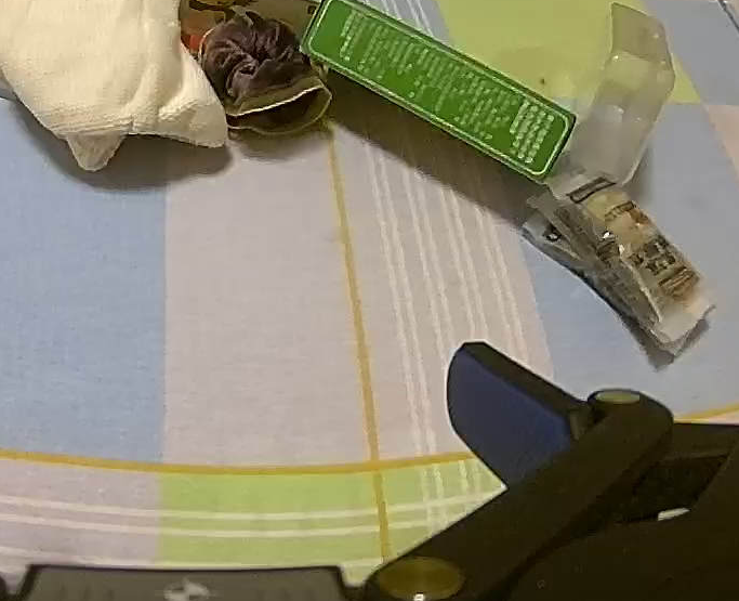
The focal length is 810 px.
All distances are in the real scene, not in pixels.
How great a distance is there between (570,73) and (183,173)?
22.1 centimetres

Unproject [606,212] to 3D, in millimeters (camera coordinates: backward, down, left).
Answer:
(-332, -33, -101)

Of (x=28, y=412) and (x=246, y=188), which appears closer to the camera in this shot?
(x=28, y=412)

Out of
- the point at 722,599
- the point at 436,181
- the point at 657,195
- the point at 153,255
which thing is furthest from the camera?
the point at 657,195

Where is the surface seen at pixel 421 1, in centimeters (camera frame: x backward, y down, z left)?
(-41.9, -16.0, -3.2)

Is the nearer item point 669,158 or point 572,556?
point 572,556

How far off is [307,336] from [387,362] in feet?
0.103

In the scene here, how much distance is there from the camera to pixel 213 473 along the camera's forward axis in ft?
0.861

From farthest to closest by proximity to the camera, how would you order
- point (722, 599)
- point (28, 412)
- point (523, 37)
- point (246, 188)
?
point (523, 37) > point (246, 188) > point (28, 412) > point (722, 599)

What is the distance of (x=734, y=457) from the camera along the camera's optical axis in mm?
85

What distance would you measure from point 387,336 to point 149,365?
89 mm

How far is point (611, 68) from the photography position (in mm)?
316

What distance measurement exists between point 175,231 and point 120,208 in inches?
0.95

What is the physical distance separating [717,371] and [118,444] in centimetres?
24.9

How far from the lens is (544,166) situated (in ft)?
1.030

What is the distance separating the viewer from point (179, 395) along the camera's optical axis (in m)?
0.273

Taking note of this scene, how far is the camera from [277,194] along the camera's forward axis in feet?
1.074

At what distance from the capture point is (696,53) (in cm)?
45.6

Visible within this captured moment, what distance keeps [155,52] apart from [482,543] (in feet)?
0.844

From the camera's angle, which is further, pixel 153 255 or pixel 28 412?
pixel 153 255

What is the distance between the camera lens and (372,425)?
286 mm

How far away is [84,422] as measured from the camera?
0.258 meters

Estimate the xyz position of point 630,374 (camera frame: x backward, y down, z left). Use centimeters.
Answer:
(-32.4, 3.3, -10.9)
